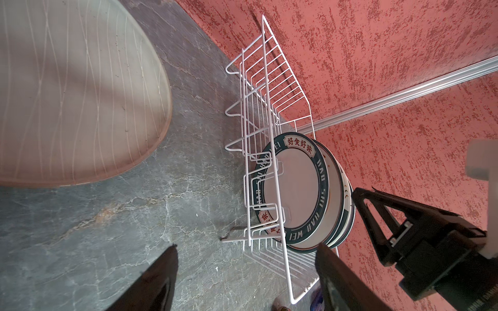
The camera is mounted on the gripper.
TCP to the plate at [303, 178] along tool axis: 7 inches.
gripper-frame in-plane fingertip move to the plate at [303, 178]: Right: 4 inches, then down: 3 inches.
